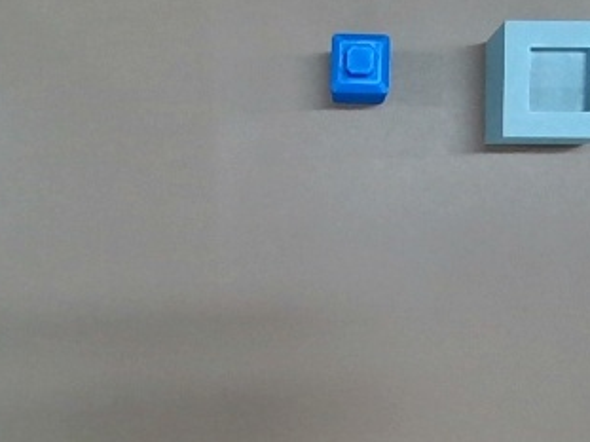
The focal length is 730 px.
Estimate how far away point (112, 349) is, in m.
0.651
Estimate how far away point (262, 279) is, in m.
0.651
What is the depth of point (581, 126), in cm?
57.3
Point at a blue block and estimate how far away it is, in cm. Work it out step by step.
Position in the image: (551, 71)
Opposite edges: (553, 21), (553, 143)
Span in pixels = 143 - 21 = 122 px
Physical span ≈ 9.5 cm
Depth = focal length * physical span / span in pixels = 730 * 9.5 / 122 = 56.8 cm
